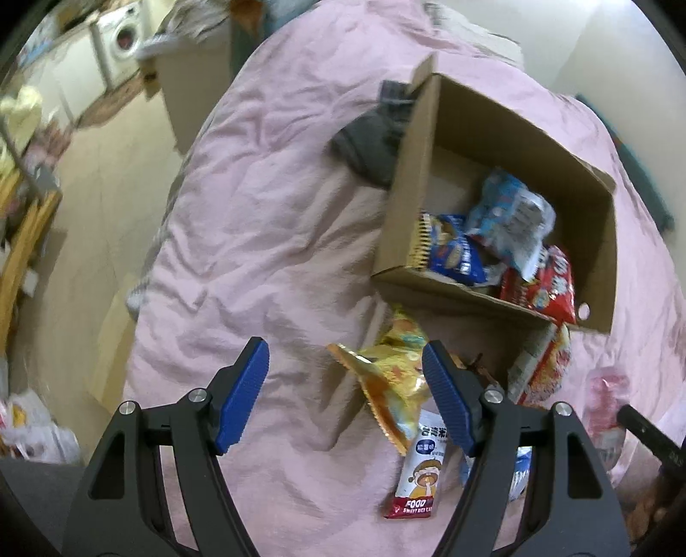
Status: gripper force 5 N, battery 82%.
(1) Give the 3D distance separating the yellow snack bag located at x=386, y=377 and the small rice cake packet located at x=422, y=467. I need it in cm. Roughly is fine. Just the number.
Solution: 10
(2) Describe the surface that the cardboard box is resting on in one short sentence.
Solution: The box rests on a wrinkled pink sheet that looks like bedding.
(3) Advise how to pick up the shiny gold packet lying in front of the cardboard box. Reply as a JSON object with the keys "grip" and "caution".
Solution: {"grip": "pinch a raised fold or edge of the wrapper gently", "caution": "avoid squeezing hard, as the contents may be crushed"}
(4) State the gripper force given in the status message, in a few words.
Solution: The gripper force is 5 N.
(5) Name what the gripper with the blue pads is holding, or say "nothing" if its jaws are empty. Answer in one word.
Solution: nothing
